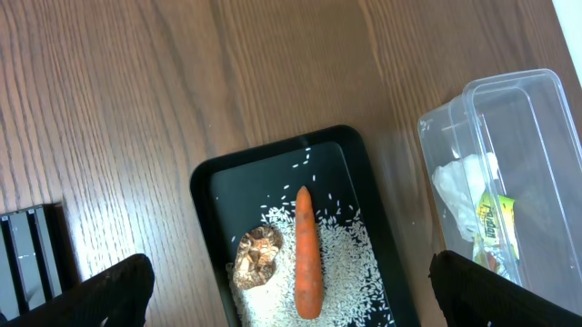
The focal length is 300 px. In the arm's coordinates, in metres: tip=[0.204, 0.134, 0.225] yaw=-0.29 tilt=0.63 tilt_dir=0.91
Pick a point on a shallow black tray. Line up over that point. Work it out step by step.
Shallow black tray: pixel (239, 180)
Going straight down, the gripper lands at: (236, 221)
Offset right in the image ≈ 0.002 m
Offset up in the image ≈ 0.045 m
Image right, in the arm's axes = (cos(yaw), sin(yaw)) = (cos(-0.29), sin(-0.29)) = (0.958, -0.286)
Image up, in the arm's axes = (-sin(yaw), cos(yaw)) = (0.286, 0.958)
Move = offset right * image right + offset up * image up = 0.002 * (0.958, -0.286) + 0.045 * (0.286, 0.958) = (0.015, 0.043) m
Goal = tip + move = (0.204, 0.134) + (0.015, 0.043) = (0.219, 0.177) m
Distance to move = sqrt(0.015^2 + 0.043^2) = 0.046 m
Already lined up (within 0.02 m)? 0.046 >= 0.02, so no
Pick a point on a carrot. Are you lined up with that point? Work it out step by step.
Carrot: pixel (307, 259)
Going straight down, the gripper lands at: (236, 221)
Offset right in the image ≈ 0.073 m
Offset up in the image ≈ -0.039 m
Image right, in the arm's axes = (cos(yaw), sin(yaw)) = (cos(-0.29), sin(-0.29)) = (0.958, -0.286)
Image up, in the arm's axes = (-sin(yaw), cos(yaw)) = (0.286, 0.958)
Move = offset right * image right + offset up * image up = 0.073 * (0.958, -0.286) + (-0.039) * (0.286, 0.958) = (0.059, -0.058) m
Goal = tip + move = (0.204, 0.134) + (0.059, -0.058) = (0.263, 0.076) m
Distance to move = sqrt(0.059^2 + (-0.058)^2) = 0.083 m
Lined up (within 0.02 m)? 0.083 >= 0.02, so no
